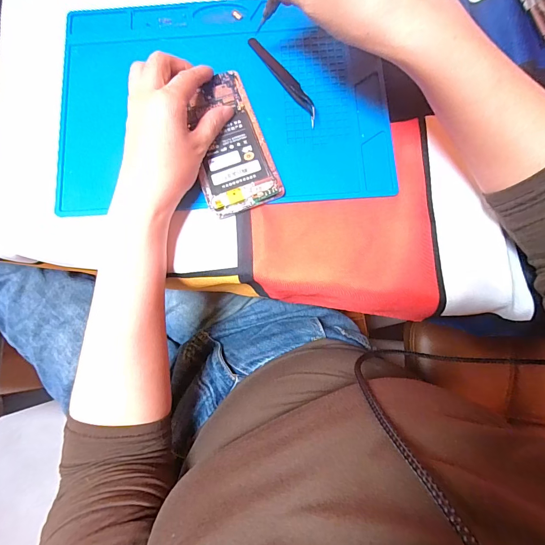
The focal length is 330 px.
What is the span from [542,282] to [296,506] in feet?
0.816

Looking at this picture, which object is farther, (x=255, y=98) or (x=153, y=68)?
(x=255, y=98)

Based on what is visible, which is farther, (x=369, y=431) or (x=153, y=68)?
(x=153, y=68)

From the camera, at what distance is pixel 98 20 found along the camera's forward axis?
1.152ft

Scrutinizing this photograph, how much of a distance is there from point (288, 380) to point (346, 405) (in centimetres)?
10.0

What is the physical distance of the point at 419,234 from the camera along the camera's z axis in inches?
11.85

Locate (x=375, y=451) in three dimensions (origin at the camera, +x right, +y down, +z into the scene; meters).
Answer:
(0.057, 0.099, 0.184)

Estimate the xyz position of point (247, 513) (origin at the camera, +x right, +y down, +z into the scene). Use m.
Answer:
(-0.014, 0.129, 0.178)

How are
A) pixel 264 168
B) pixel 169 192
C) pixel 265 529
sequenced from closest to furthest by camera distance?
pixel 265 529 → pixel 169 192 → pixel 264 168

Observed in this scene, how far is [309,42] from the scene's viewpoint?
34.1 centimetres

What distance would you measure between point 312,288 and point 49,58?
357 millimetres

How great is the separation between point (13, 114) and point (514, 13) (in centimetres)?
51.5

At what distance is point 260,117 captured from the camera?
0.327 metres

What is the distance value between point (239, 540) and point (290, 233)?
8.75 inches

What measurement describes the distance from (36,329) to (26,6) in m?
0.377

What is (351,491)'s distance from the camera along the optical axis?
0.174 meters

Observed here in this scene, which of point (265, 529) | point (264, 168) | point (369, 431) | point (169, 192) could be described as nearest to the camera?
point (265, 529)

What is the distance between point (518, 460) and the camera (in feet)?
0.519

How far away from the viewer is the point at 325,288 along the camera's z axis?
0.301 meters

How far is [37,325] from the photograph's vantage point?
0.455 m

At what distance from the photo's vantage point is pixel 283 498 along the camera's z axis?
0.180 metres

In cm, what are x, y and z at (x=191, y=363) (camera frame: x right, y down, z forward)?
(-10.1, 11.2, 41.3)

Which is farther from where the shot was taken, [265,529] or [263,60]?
[263,60]
